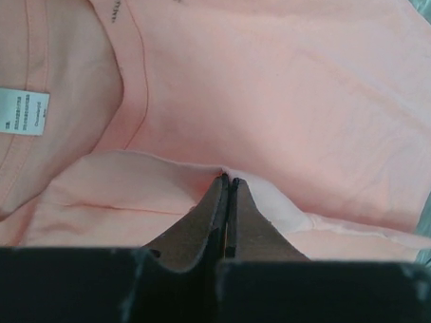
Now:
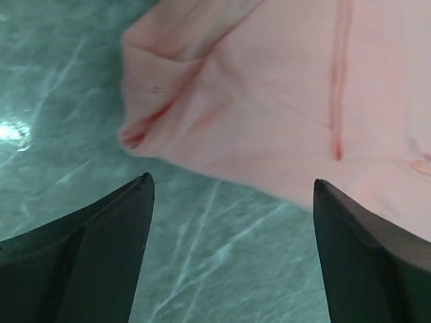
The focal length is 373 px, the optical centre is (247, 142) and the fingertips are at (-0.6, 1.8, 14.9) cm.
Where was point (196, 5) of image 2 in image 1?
[2, 164]
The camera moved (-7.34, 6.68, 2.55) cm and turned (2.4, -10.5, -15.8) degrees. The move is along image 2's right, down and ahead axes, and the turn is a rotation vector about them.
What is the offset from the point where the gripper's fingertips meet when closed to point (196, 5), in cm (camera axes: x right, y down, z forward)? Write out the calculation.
Same point in image 1: (2, 164)
Lens distortion: small
Corrected for the turn = (2, 164) rotated by (-2.4, 10.5, 15.8) degrees = (90, 124)
Shift in y = 124 - 5 = 119 px
Pixels from centre = 124 - 142 = -18 px
Depth = (focal length * move down - pixels from centre * move ahead) / shift = (373 * 6.68 - (-18) * 2.55) / 119 = (2491.64 - (-45.9)) / 119 = 2537.54 / 119 = 21.3 cm
Right of the camera = (x - centre x) * depth / focal length = (196 - 247) * 21.3 / 373 = -2.9 cm
Down from the camera = (y - centre y) * depth / focal length = (5 - 142) * 21.3 / 373 = -7.8 cm
Offset = (right, down, depth) - fingertips = (-2.9, -7.8, 21.3) - (-0.6, 1.8, 14.9) = (-2.3, -9.6, 6.4) cm
Would closing now pinch that exact spot? no
